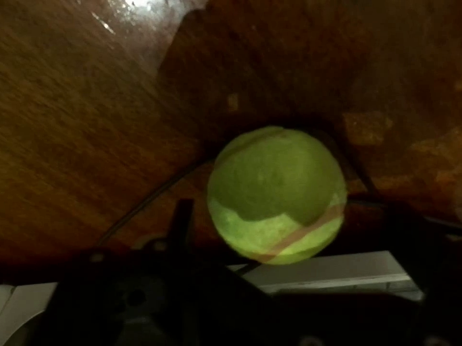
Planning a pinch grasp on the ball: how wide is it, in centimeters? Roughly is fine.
I'd put it at 6 cm.
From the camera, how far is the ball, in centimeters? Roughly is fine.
Estimated at 14 cm.
